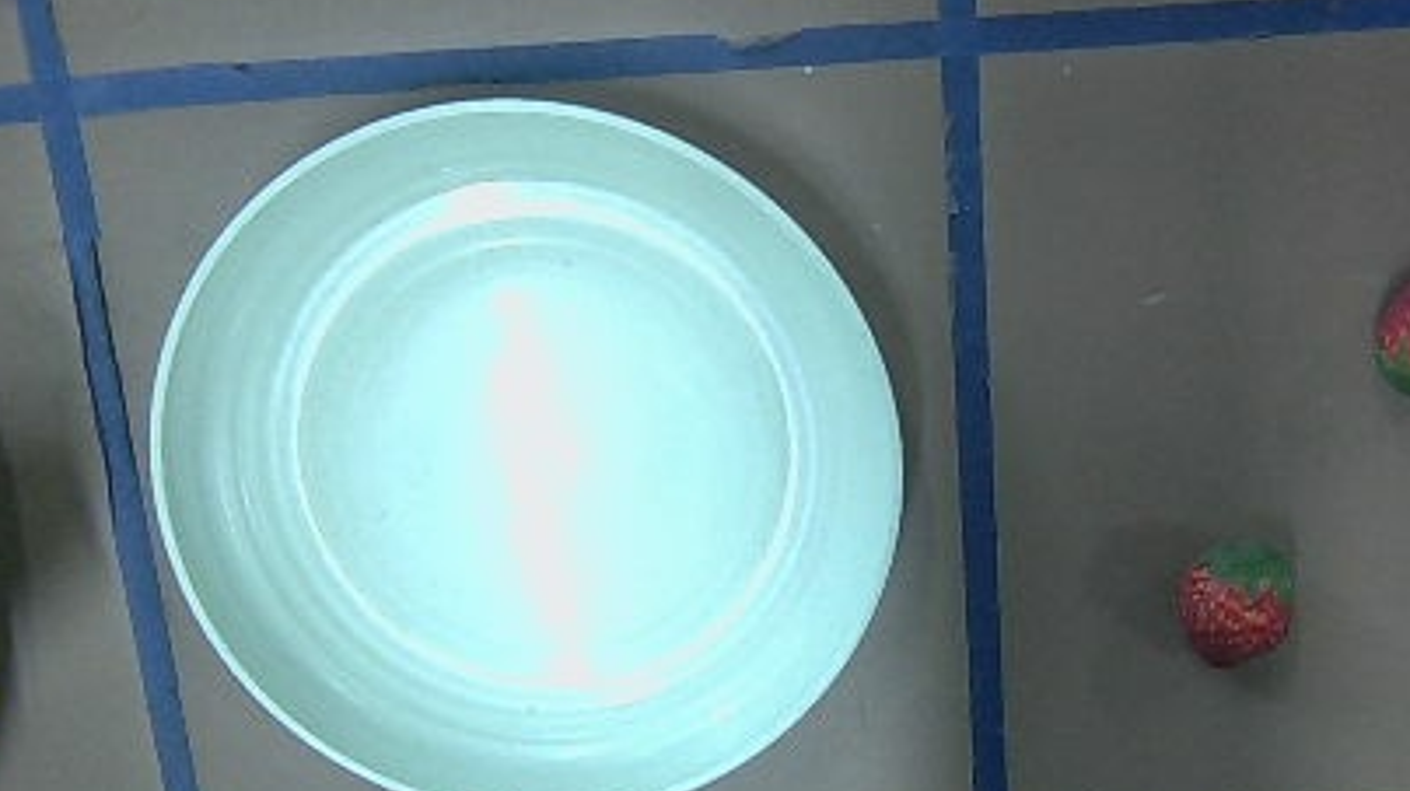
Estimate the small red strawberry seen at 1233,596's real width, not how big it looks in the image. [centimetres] It's about 3.0cm across.
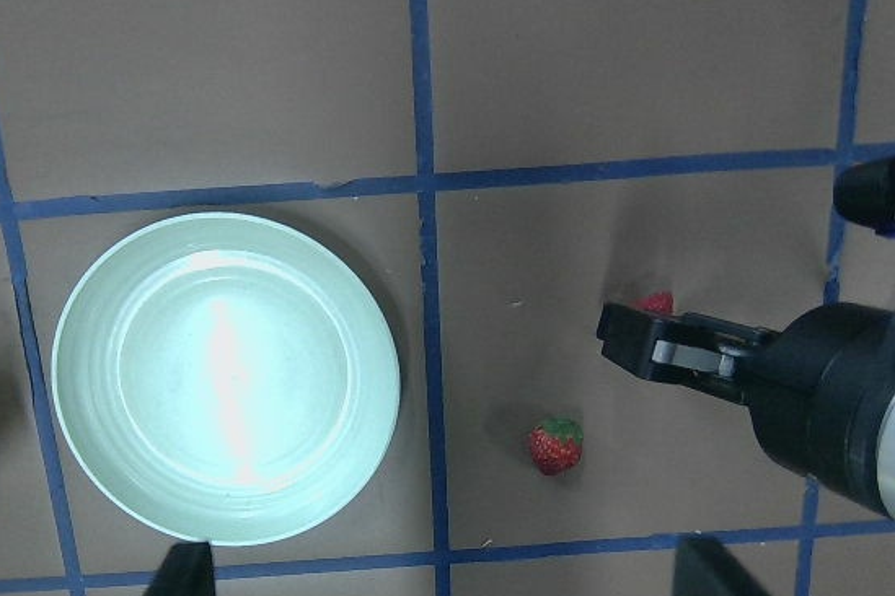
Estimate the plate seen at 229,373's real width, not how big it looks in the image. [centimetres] It's about 19.7cm across.
